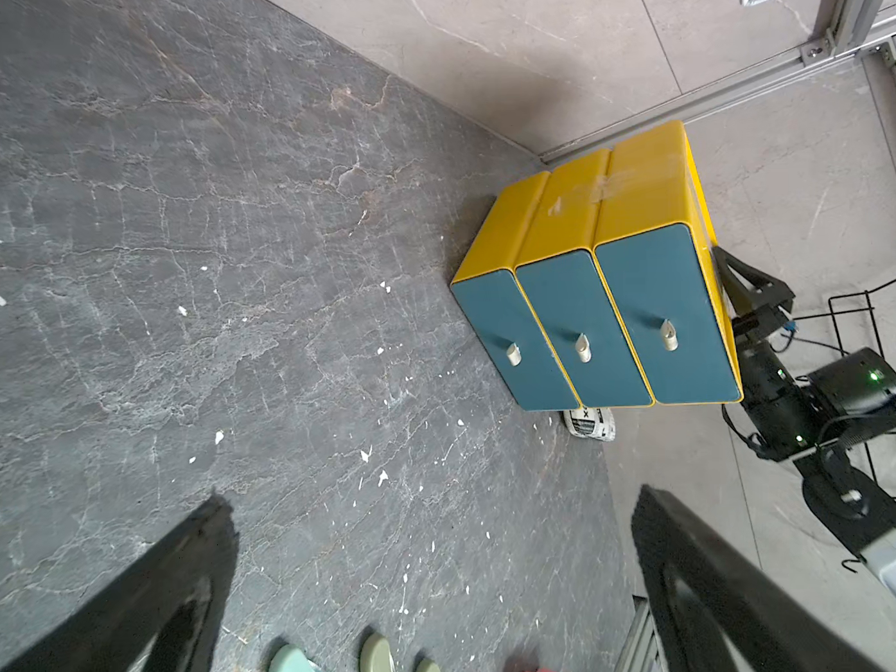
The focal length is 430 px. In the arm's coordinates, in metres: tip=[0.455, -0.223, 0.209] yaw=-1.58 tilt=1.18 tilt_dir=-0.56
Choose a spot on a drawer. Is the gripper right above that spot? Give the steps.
Drawer: pixel (623, 211)
Where the gripper would land: (124, 510)
Error right in the image ≈ 0.259 m
Error up in the image ≈ 0.211 m
Image right, in the arm's axes = (cos(yaw), sin(yaw)) = (cos(-1.58), sin(-1.58)) = (-0.009, -1.000)
Image up, in the arm's axes = (-sin(yaw), cos(yaw)) = (1.000, -0.009)
Move = error right × image right + error up × image up = 0.259 × (-0.009, -1.000) + 0.211 × (1.000, -0.009) = (0.209, -0.261) m
Goal = tip + move = (0.455, -0.223) + (0.209, -0.261) = (0.664, -0.484) m
Distance to move = √(0.209² + (-0.261)²) = 0.334 m
Lined up (within 0.02 m)? 0.334 ≥ 0.02, so no
